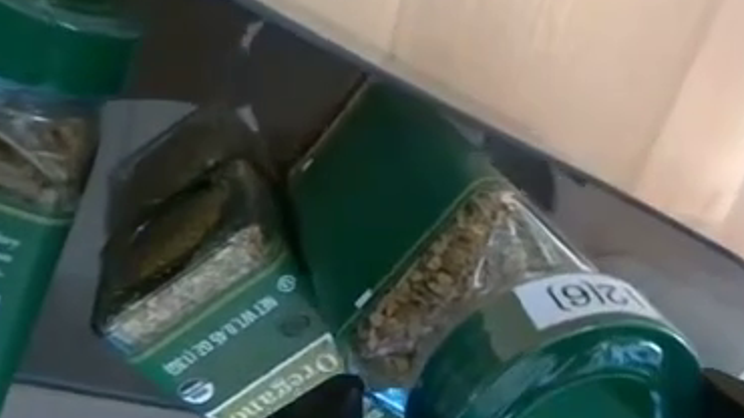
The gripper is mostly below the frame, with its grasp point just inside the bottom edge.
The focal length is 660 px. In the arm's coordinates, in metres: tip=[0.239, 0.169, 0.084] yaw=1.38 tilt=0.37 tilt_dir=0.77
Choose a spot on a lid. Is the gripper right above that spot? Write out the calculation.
Lid: at (551, 408)
Going straight down, the gripper lands at: (519, 411)
Offset right in the image ≈ 0.000 m
Offset up in the image ≈ 0.009 m
Image right, in the arm's axes = (cos(yaw), sin(yaw)) = (cos(1.38), sin(1.38)) = (0.190, 0.982)
Image up, in the arm's axes = (-sin(yaw), cos(yaw)) = (-0.982, 0.190)
Move = offset right × image right + offset up × image up = 0.000 × (0.190, 0.982) + 0.009 × (-0.982, 0.190) = (-0.009, 0.002) m
Target = tip + move = (0.239, 0.169) + (-0.009, 0.002) = (0.230, 0.171) m
Length of the move = √((-0.009)² + 0.002²) = 0.009 m
Lined up (within 0.02 m)? 0.009 < 0.02, so yes
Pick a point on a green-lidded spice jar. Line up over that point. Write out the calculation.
Green-lidded spice jar: at (539, 362)
Going straight down, the gripper lands at: (519, 411)
Offset right in the image ≈ -0.002 m
Offset up in the image ≈ 0.018 m
Image right, in the arm's axes = (cos(yaw), sin(yaw)) = (cos(1.38), sin(1.38)) = (0.190, 0.982)
Image up, in the arm's axes = (-sin(yaw), cos(yaw)) = (-0.982, 0.190)
Move = offset right × image right + offset up × image up = -0.002 × (0.190, 0.982) + 0.018 × (-0.982, 0.190) = (-0.018, 0.001) m
Target = tip + move = (0.239, 0.169) + (-0.018, 0.001) = (0.221, 0.170) m
Length of the move = √((-0.018)² + 0.001²) = 0.018 m
Already lined up (within 0.02 m)? 0.018 < 0.02, so yes
